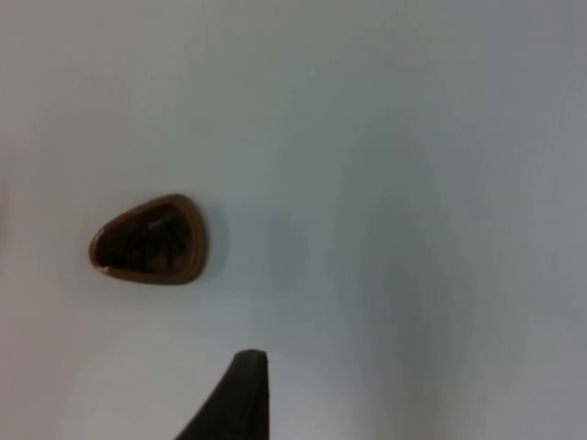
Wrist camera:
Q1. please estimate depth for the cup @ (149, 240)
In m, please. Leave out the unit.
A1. 0.459

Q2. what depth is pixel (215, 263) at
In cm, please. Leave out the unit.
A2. 46.0

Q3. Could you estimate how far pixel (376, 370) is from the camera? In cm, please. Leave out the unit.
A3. 42.6

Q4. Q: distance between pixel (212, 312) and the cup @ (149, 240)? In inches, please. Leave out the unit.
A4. 3.1

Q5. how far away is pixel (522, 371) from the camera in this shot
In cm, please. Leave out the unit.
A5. 41.7

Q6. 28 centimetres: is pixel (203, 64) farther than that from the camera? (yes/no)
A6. Yes

